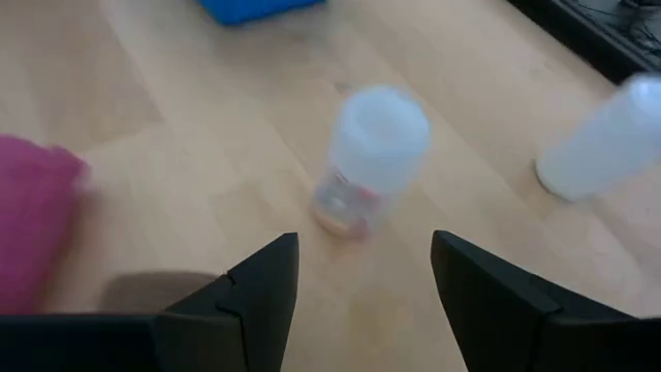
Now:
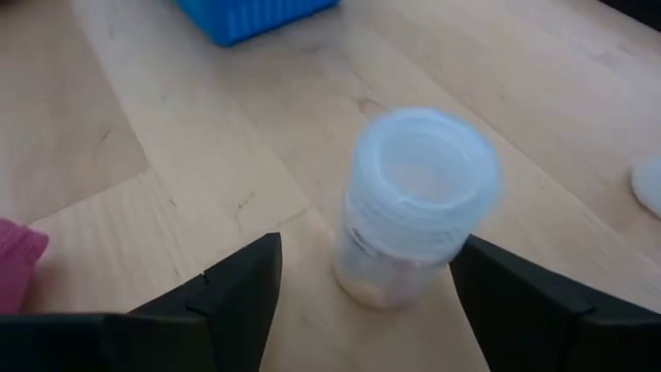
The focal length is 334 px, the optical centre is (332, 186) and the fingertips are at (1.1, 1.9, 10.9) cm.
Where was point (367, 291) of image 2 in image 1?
[338, 223]
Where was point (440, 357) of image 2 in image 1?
[390, 273]
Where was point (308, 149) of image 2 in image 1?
[295, 118]
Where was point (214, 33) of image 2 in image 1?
[218, 13]
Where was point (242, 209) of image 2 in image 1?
[241, 160]
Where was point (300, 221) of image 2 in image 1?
[288, 173]
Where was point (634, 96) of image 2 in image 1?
[548, 101]
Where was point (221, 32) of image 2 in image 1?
[225, 13]
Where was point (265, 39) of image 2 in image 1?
[263, 24]
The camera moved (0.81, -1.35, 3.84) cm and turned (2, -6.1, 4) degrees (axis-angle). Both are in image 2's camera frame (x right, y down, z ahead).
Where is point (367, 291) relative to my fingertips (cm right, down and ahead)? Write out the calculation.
Same point in image 1: (338, 223)
Lens distortion: small
Corrected for the turn = (338, 223) rotated by (-2, 6.1, -4) degrees = (377, 233)
Disparity in y = 233 - 291 = -58 px
Pixels from centre = 233 - 186 = 47 px
Depth = (focal length * move down - pixels from centre * move ahead) / disparity = (334 * (-1.35) - 47 * 3.84) / (-58) = (-450.9 - 180.48) / (-58) = -631.38 / (-58) = 10.9 cm
Right of the camera = (x - centre x) * depth / focal length = (367 - 332) * 10.9 / 334 = 1.1 cm
Down from the camera = (y - centre y) * depth / focal length = (291 - 186) * 10.9 / 334 = 3.4 cm
From the fingertips = (right, down, depth) - fingertips = (1.1, 3.4, 10.9) - (1.1, 1.9, 10.9) = (0.0, 1.5, 0.0) cm
Between the fingers? maybe
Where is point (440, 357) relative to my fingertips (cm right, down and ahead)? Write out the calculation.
Same point in image 1: (390, 273)
Lens distortion: small
Corrected for the turn = (390, 273) rotated by (-2, 6.1, -4) degrees = (435, 282)
Disparity in y = 282 - 357 = -75 px
Pixels from centre = 282 - 186 = 96 px
Depth = (focal length * move down - pixels from centre * move ahead) / disparity = (334 * (-1.35) - 96 * 3.84) / (-75) = (-450.9 - 368.64) / (-75) = -819.54 / (-75) = 10.9 cm
Right of the camera = (x - centre x) * depth / focal length = (440 - 332) * 10.9 / 334 = 3.5 cm
Down from the camera = (y - centre y) * depth / focal length = (357 - 186) * 10.9 / 334 = 5.6 cm
From the fingertips = (right, down, depth) - fingertips = (3.5, 5.6, 10.9) - (1.1, 1.9, 10.9) = (2.4, 3.7, 0.0) cm
Between the fingers? no
